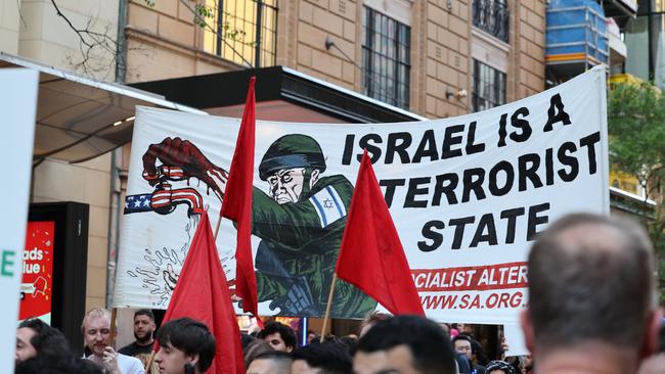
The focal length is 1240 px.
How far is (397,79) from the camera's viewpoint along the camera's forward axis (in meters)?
28.2

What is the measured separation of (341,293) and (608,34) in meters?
30.0

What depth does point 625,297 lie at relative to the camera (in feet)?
8.29

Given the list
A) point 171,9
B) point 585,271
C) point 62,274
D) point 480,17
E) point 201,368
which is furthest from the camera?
point 480,17

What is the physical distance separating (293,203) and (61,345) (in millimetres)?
4711

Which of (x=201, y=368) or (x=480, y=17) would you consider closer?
(x=201, y=368)

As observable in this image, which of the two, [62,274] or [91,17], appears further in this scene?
[91,17]

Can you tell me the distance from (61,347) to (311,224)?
15.9 ft

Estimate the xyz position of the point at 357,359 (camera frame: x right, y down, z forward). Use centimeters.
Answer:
(8, 53, 379)

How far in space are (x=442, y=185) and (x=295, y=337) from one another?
1.68 meters

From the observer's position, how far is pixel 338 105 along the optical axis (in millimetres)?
18609

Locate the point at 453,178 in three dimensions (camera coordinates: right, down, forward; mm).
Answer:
(963, -69, 9859)

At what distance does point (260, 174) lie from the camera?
1083 cm

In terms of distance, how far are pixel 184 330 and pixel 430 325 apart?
3184 millimetres

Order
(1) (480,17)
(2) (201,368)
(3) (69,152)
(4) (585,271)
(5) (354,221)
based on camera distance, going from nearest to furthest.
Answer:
(4) (585,271) → (2) (201,368) → (5) (354,221) → (3) (69,152) → (1) (480,17)

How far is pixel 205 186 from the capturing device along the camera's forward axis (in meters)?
10.9

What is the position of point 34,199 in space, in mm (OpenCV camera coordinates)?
(-4193, 180, 17453)

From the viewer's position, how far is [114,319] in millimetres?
9148

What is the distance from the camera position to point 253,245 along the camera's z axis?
10.4 metres

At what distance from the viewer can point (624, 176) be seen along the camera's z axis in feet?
108

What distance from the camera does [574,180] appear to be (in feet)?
30.1

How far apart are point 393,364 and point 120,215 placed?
52.9 feet

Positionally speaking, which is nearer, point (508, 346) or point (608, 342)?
point (608, 342)
